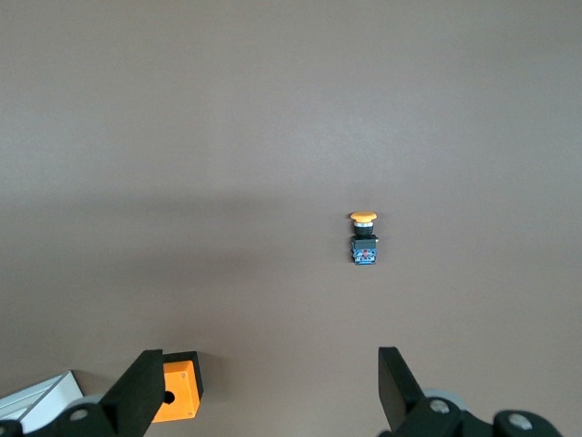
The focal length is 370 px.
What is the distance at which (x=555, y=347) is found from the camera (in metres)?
0.601

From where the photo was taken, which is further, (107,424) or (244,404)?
(244,404)

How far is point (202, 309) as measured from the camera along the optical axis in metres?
0.590

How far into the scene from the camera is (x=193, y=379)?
56.0 centimetres

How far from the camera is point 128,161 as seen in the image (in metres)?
0.557

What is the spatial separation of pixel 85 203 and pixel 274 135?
31.2 cm

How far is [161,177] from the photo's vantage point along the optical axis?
1.839ft

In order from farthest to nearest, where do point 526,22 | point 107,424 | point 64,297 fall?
point 64,297, point 526,22, point 107,424

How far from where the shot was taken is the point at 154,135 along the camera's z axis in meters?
0.551

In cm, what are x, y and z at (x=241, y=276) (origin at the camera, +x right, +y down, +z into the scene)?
(-7.9, 9.2, 58.2)

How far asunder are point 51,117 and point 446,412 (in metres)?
0.637

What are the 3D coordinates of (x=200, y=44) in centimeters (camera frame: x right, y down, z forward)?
(-13.3, -25.4, 53.3)

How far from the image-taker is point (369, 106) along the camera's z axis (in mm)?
546

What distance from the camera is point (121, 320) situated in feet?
1.941

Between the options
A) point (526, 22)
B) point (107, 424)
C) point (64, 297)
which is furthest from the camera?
point (64, 297)

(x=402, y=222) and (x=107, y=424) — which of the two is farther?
(x=402, y=222)

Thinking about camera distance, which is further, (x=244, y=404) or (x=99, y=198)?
(x=244, y=404)

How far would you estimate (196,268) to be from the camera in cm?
58.0

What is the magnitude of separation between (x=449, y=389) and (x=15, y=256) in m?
0.746

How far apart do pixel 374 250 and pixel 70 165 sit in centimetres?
48.1

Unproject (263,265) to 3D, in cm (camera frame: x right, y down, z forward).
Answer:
(-4.4, 7.4, 58.0)

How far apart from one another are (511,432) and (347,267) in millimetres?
493

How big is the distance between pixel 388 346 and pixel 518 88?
451 millimetres
